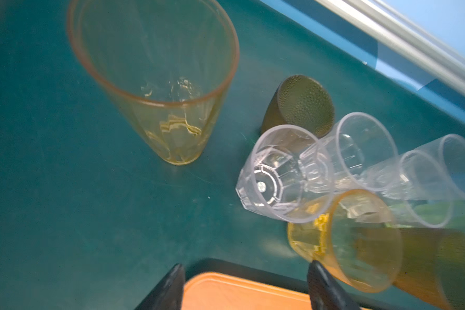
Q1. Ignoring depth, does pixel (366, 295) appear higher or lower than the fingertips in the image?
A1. Pixel (366, 295) is lower in the image.

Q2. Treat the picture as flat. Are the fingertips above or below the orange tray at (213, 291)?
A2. In the picture, the fingertips are above the orange tray at (213, 291).

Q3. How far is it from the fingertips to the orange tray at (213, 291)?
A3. 12.4 cm from the fingertips.

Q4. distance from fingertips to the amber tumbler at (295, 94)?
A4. Looks like 19.9 cm.

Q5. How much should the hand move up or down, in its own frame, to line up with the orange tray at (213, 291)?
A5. It's 10.7 cm down.

